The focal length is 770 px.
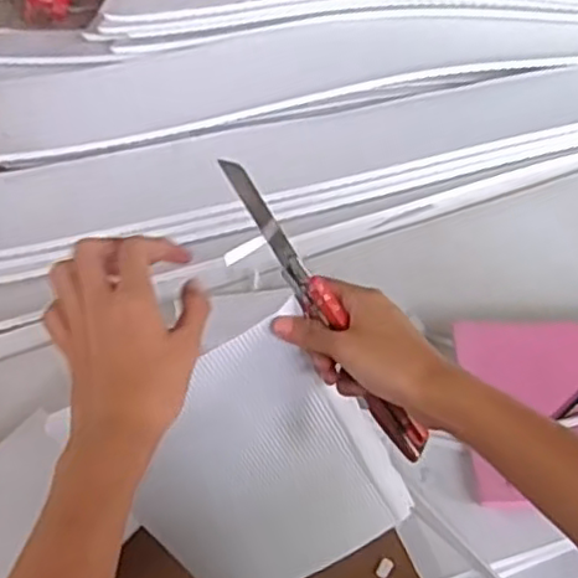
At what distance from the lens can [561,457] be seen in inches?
13.97

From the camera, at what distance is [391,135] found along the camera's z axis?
126.2 cm

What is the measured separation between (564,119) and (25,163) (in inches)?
33.34

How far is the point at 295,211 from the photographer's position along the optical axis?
1.085 meters

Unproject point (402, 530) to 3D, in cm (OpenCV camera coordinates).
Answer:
(10.6, 22.5, 71.4)

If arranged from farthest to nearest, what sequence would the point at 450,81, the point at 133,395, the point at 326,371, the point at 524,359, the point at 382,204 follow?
1. the point at 450,81
2. the point at 382,204
3. the point at 524,359
4. the point at 326,371
5. the point at 133,395

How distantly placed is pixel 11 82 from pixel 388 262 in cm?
67.3

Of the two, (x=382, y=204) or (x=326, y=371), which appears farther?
(x=382, y=204)

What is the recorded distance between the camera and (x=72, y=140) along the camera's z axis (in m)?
1.205

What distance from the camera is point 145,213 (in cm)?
116.1

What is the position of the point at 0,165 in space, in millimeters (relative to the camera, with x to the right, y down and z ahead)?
(-426, -181, 1165)

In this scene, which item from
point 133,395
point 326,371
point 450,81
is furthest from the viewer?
point 450,81

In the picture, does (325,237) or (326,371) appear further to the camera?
(325,237)

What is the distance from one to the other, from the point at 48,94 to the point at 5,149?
0.431 ft

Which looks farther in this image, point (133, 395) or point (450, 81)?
point (450, 81)

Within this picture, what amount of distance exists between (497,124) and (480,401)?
96.4 centimetres

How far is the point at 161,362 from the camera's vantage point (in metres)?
0.404

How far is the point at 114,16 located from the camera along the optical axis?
1333mm

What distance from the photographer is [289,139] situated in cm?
121.7

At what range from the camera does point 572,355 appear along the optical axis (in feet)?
2.717

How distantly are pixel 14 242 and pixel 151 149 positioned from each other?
0.242 metres

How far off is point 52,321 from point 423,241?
0.713 meters

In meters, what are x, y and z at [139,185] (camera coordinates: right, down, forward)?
(-0.222, -0.153, 1.166)
